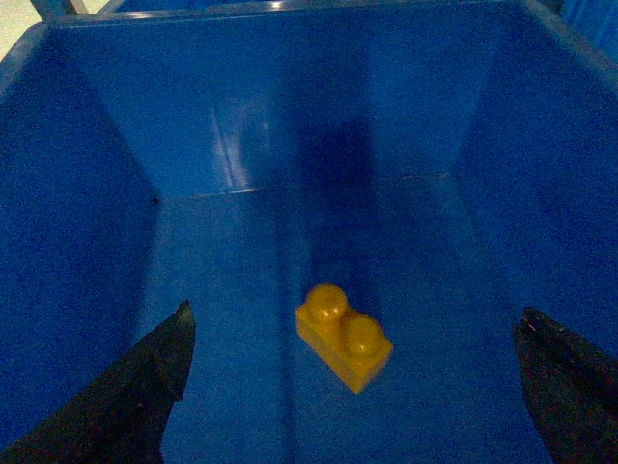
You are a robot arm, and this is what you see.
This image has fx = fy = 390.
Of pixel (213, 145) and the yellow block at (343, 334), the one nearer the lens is the yellow block at (343, 334).
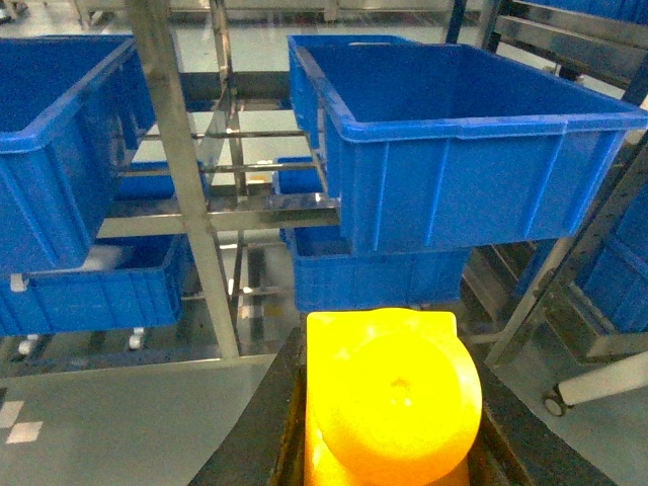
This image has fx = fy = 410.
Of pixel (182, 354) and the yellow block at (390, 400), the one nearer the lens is the yellow block at (390, 400).
